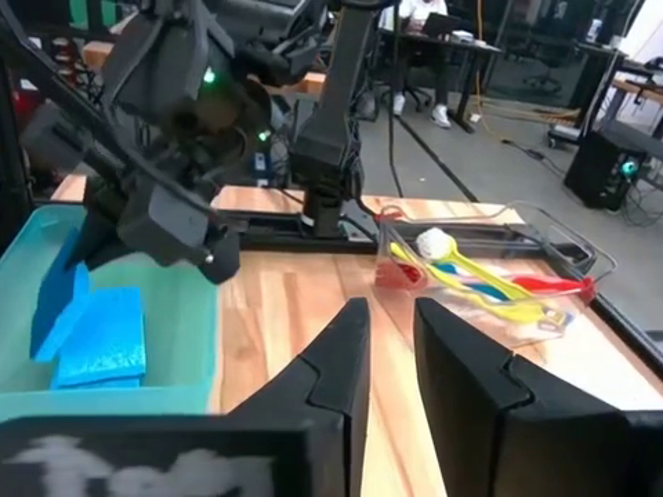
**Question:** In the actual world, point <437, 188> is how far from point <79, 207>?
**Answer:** Just about 2.66 meters.

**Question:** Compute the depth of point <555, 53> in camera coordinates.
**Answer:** The depth is 4.59 meters.

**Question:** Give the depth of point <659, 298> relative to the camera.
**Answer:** About 2.21 meters.

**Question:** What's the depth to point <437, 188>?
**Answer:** 2.95 meters or so.

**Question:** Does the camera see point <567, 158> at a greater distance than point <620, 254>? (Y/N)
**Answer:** Y

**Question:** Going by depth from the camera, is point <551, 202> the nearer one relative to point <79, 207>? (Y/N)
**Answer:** N

